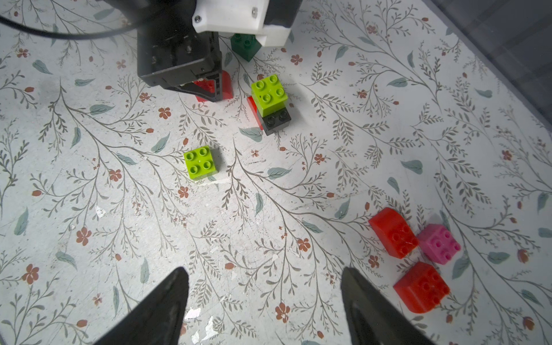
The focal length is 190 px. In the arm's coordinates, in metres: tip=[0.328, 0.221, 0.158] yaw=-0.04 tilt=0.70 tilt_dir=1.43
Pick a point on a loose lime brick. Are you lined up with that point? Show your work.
Loose lime brick: at (200, 163)
Going straight down, the gripper lands at: (258, 241)
Error right in the picture ≈ -0.072 m
Error up in the picture ≈ 0.087 m
Picture right, in the arm's axes = (cos(yaw), sin(yaw)) = (cos(-0.04), sin(-0.04)) = (0.999, -0.040)
Picture up, in the arm's axes = (-sin(yaw), cos(yaw)) = (0.040, 0.999)
Move = error right × picture right + error up × picture up = -0.072 × (0.999, -0.040) + 0.087 × (0.040, 0.999) = (-0.068, 0.090) m
Target = tip + move = (0.328, 0.221) + (-0.068, 0.090) = (0.260, 0.311) m
Distance to move = √((-0.068)² + 0.090²) = 0.113 m
Lined up (within 0.02 m)? 0.113 ≥ 0.02, so no
